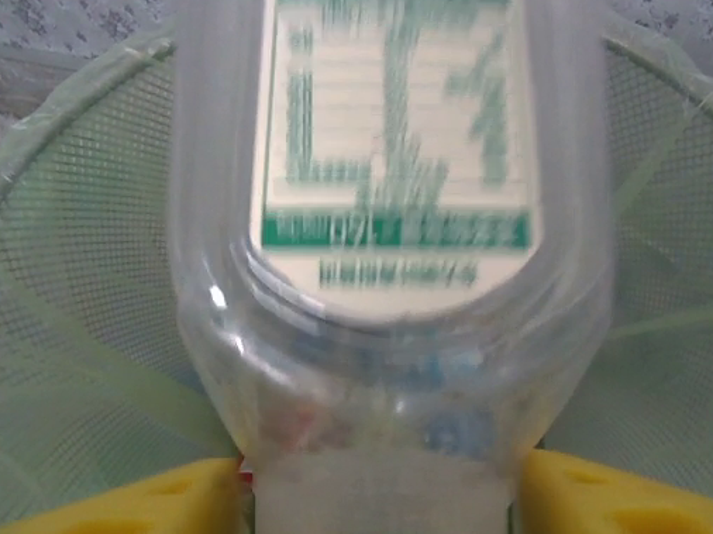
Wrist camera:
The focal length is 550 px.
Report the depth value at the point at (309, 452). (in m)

0.076

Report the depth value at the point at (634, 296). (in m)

0.235

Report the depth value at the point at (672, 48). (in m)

0.187

